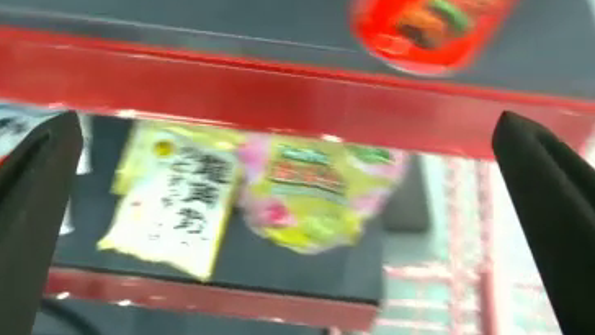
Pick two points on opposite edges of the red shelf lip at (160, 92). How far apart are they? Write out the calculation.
True size ≈ 3.6 cm
Opposite edges: (157, 117), (166, 48)
Apparent size = √((166 − 157)² + (117 − 48)²) = 70 px
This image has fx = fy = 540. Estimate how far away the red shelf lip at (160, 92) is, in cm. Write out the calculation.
Depth = focal length × true size / apparent size = 540 × 3.6 / 70 = 27.8 cm
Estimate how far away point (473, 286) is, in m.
0.46
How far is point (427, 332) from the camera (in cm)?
98.8
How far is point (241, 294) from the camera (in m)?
0.62
